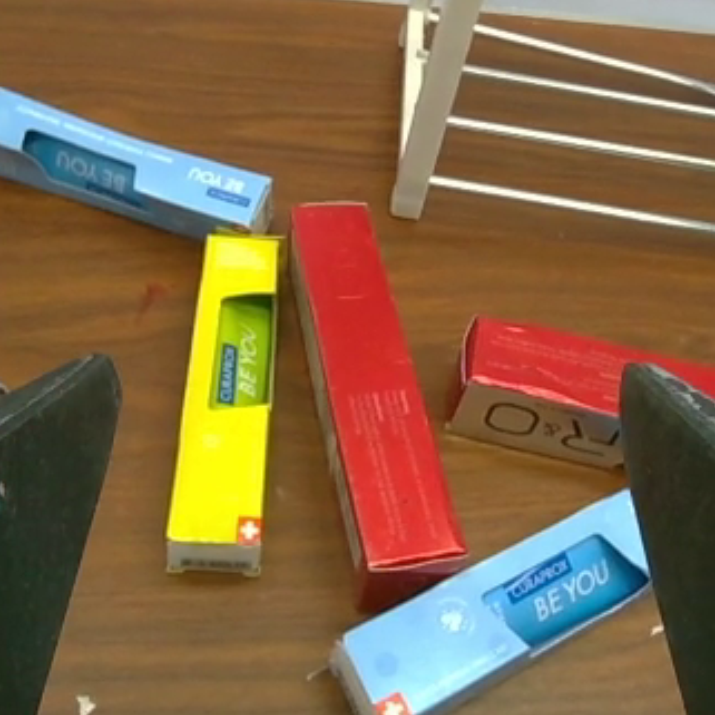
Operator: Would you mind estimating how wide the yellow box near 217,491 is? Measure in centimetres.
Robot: 3.6 cm
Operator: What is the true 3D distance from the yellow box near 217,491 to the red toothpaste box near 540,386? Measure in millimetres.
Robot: 147 mm
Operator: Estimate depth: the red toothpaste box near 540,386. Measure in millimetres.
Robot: 391 mm
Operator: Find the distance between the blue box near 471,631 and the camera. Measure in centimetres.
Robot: 32.6 cm
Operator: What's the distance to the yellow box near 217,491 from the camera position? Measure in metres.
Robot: 0.342 m
